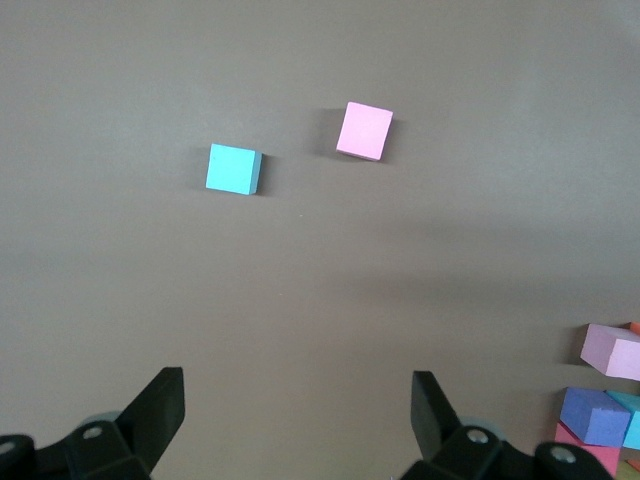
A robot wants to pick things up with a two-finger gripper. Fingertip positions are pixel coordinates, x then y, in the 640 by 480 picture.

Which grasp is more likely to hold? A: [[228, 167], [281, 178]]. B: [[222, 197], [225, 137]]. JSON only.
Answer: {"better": "B", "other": "finger_hits_object"}

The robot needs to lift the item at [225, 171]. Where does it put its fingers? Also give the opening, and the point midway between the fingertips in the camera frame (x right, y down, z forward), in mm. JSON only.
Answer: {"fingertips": [[231, 200], [241, 138]], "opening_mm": 87, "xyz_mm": [-122, -105, 545]}

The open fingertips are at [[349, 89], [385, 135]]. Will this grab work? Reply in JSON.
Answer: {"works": false, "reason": "slips"}

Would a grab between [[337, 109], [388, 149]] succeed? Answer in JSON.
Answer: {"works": true}

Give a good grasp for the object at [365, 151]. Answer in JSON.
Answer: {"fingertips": [[334, 126], [389, 140]]}

